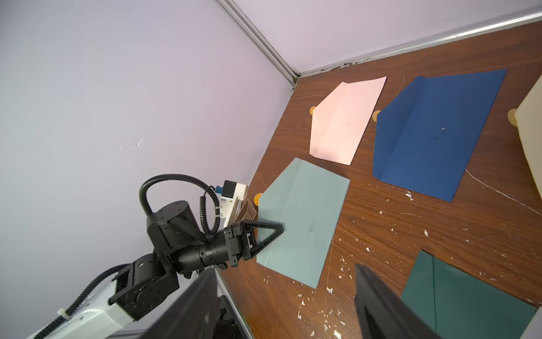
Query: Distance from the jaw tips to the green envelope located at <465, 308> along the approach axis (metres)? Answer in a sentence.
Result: Ignoring sideways offset, the green envelope located at <465, 308> is ahead of the fingertips along the approach axis by 0.082 metres.
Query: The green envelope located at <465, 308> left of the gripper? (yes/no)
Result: No.
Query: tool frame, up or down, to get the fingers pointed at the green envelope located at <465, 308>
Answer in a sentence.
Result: In gripper coordinates, pointing straight at the green envelope located at <465, 308> requires the gripper to move down.
